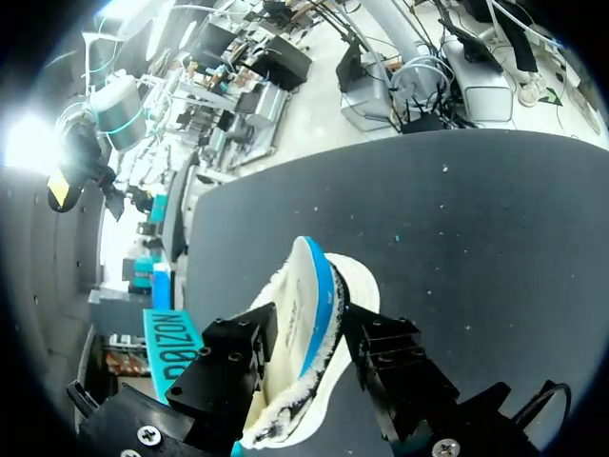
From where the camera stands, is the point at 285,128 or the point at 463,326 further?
the point at 285,128

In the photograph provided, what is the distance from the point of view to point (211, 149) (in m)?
2.64

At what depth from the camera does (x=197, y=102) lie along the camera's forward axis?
1.44 m

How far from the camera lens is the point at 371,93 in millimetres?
679

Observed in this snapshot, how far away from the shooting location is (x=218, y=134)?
2.63 m

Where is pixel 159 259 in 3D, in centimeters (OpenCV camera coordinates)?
(-151.2, 23.2, 153.6)

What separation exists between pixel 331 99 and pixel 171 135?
3160 millimetres

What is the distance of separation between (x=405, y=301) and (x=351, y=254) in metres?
0.06

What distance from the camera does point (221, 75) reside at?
1.55m

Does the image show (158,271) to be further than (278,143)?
No

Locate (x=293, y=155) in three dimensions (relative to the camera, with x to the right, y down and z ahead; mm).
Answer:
(-158, -626, 1481)

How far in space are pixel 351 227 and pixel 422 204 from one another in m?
0.06

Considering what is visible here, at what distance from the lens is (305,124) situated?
1.46 metres

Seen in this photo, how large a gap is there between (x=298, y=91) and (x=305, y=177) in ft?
6.58

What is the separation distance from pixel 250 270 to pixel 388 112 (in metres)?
0.86

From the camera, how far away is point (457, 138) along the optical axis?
0.362 ft

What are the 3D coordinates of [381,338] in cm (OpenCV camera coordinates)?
(3.0, 4.5, 7.7)

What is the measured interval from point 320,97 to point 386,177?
5.493 feet

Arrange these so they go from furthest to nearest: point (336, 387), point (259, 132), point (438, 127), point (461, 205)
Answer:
1. point (259, 132)
2. point (438, 127)
3. point (336, 387)
4. point (461, 205)

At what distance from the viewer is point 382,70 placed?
0.60 metres

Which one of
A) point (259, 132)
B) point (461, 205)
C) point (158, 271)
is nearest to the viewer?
point (461, 205)

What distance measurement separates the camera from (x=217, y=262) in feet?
1.20

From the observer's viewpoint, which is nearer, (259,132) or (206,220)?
(206,220)
